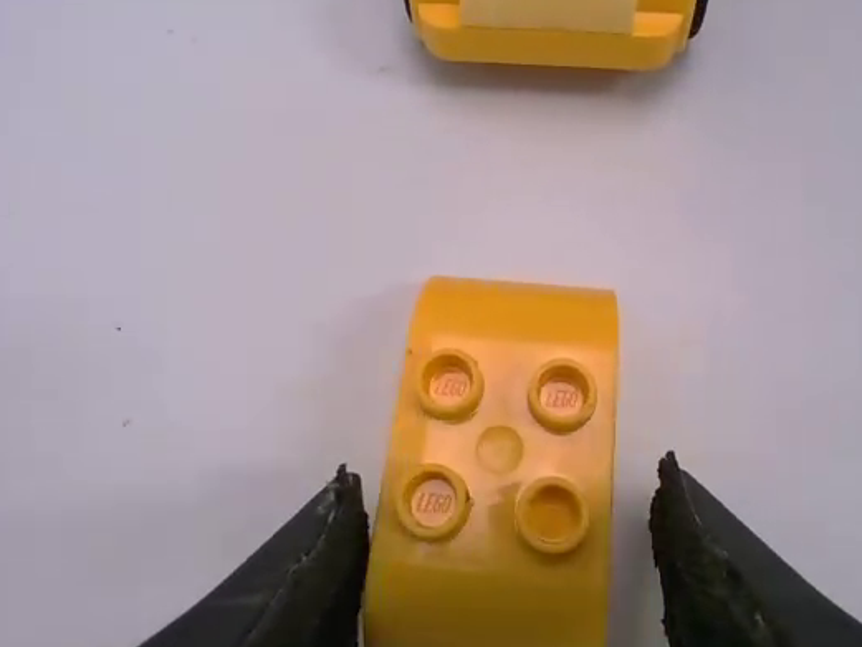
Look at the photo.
Prompt: How big is the gap between the gripper tips and the curved block? Answer in a sentence.
Response: The straight-line distance between the gripper tips and the curved block is 0.5 inches.

